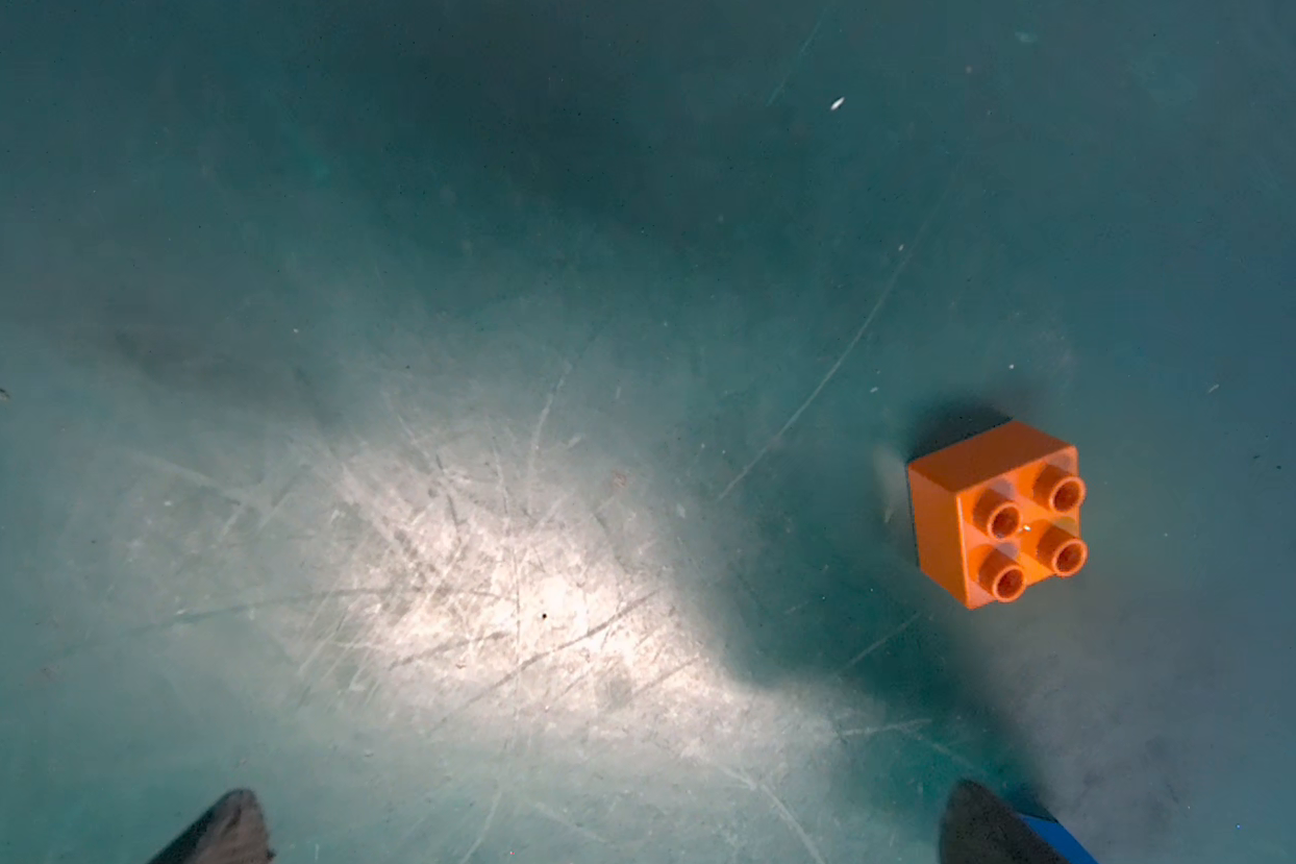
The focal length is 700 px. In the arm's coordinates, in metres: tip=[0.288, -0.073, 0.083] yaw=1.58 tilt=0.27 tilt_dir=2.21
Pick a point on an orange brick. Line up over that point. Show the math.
Orange brick: at (996, 513)
Going straight down, the gripper lands at: (537, 523)
Error right in the picture ≈ 0.101 m
Error up in the picture ≈ 0.003 m
Picture right, in the arm's axes = (cos(yaw), sin(yaw)) = (cos(1.58), sin(1.58)) = (-0.009, 1.000)
Picture up, in the arm's axes = (-sin(yaw), cos(yaw)) = (-1.000, -0.009)
Move = error right × picture right + error up × picture up = 0.101 × (-0.009, 1.000) + 0.003 × (-1.000, -0.009) = (-0.004, 0.101) m
Goal = tip + move = (0.288, -0.073) + (-0.004, 0.101) = (0.284, 0.028) m
Length of the move = √((-0.004)² + 0.101²) = 0.101 m
Lined up already (within 0.02 m)? 0.101 ≥ 0.02, so no
